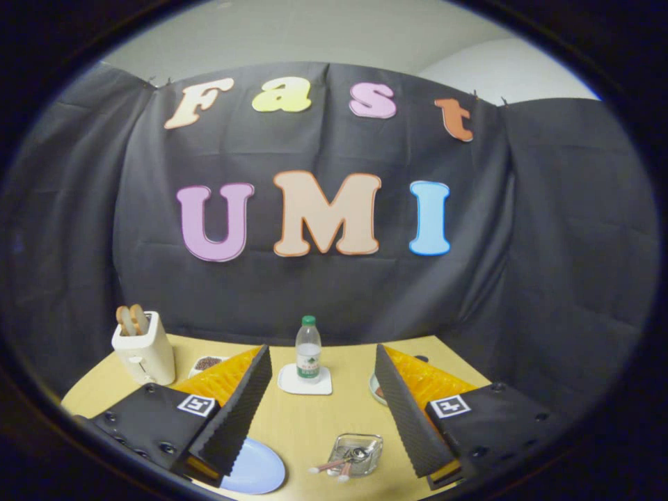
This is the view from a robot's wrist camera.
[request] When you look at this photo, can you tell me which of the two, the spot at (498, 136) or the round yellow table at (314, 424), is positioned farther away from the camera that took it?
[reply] The spot at (498, 136) is the more distant one.
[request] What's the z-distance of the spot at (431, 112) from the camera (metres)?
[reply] I'd say 0.776 metres.
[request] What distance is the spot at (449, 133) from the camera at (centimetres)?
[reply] Estimated at 78.9 centimetres.
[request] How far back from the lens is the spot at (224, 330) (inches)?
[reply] Somewhere near 29.1 inches.
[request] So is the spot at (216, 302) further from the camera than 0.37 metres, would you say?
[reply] Yes.
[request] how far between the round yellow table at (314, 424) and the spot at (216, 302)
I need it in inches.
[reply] The distance is about 23.0 inches.
